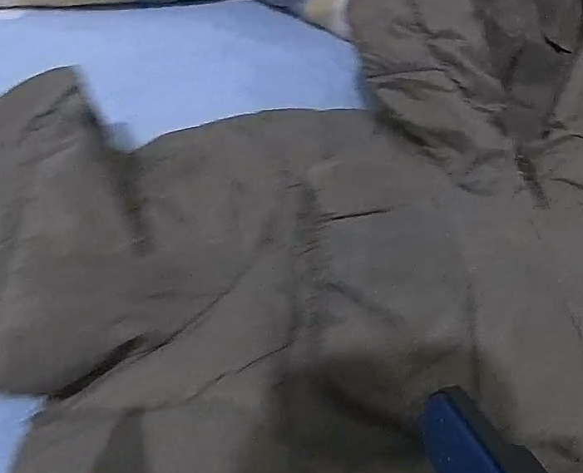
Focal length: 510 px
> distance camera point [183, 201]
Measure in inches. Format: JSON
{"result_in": 10.3}
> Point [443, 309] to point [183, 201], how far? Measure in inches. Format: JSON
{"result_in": 5.5}
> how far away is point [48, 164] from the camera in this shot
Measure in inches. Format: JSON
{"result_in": 7.9}
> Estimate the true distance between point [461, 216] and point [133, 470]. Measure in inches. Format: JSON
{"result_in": 8.2}
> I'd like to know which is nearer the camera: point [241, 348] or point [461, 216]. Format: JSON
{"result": "point [241, 348]"}
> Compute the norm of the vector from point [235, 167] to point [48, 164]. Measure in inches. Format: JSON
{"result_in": 4.4}
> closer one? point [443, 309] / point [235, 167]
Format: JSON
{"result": "point [443, 309]"}
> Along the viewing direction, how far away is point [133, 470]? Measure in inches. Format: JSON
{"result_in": 6.3}
